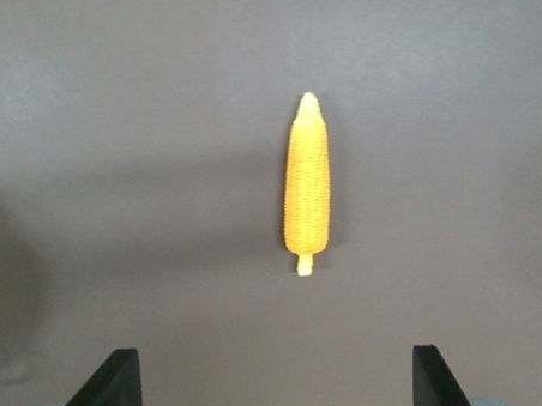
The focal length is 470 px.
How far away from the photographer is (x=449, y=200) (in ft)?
1.768

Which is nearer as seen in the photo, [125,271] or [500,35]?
[500,35]

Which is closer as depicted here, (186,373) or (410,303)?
(410,303)

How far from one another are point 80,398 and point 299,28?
464mm

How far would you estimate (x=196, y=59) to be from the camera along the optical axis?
1.726 feet

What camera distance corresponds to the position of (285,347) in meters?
0.598

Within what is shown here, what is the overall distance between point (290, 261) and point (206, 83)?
0.234 m

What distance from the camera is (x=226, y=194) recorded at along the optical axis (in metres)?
0.559

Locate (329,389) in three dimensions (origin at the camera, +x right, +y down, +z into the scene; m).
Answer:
(0.076, 0.243, 0.607)

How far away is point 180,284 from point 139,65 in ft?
0.873

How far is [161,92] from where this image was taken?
538 millimetres

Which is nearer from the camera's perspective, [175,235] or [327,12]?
[327,12]

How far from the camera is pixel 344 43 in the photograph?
1.669 ft

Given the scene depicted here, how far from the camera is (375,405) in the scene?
0.607m

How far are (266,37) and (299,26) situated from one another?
3.8cm

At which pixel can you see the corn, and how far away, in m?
(307, 183), 0.506 m

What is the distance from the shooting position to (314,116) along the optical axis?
50.4 centimetres

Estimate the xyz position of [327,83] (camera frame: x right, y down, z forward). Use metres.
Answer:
(0.065, -0.137, 0.520)
